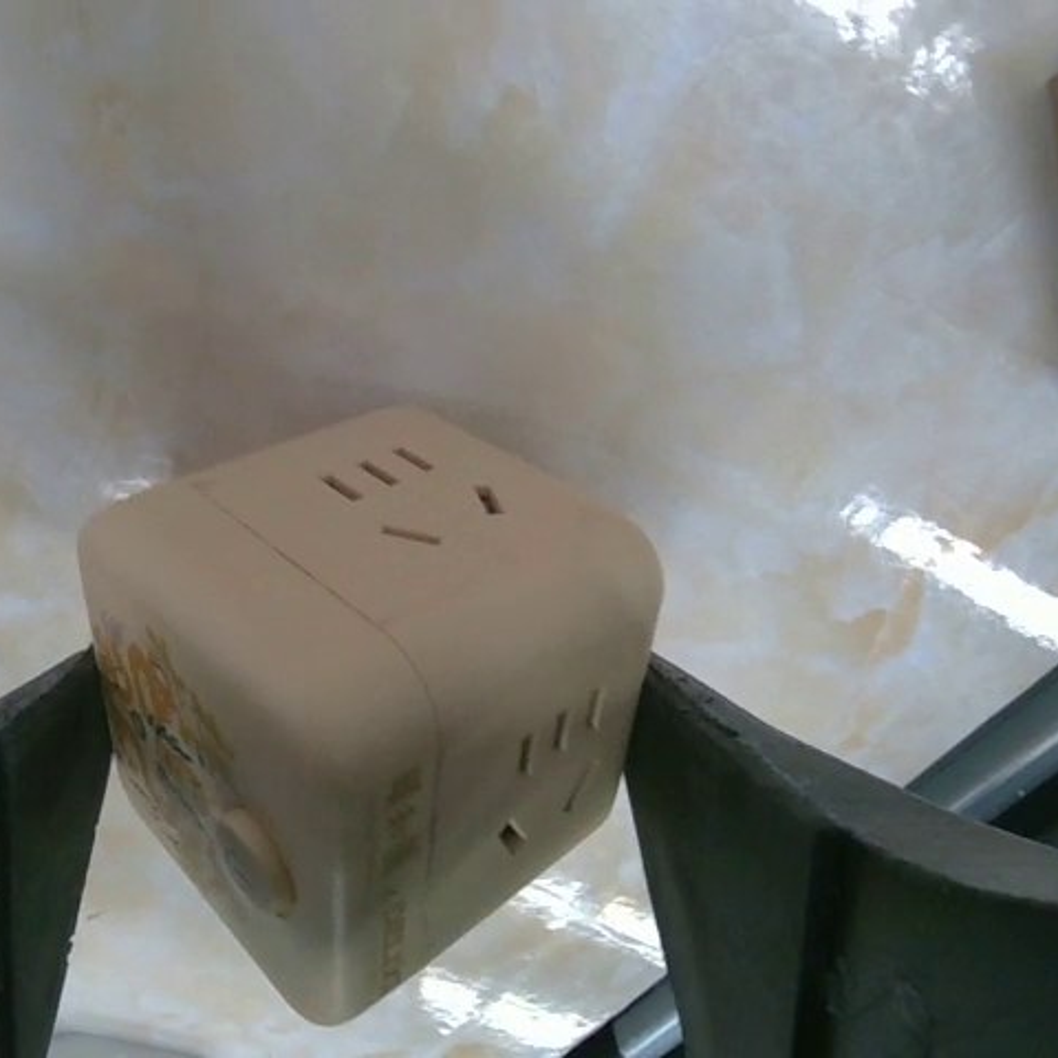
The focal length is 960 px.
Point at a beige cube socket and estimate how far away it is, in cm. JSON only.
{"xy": [371, 640], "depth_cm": 10.2}
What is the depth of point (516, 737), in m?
0.112
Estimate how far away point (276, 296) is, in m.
0.146
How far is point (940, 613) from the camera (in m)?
0.175
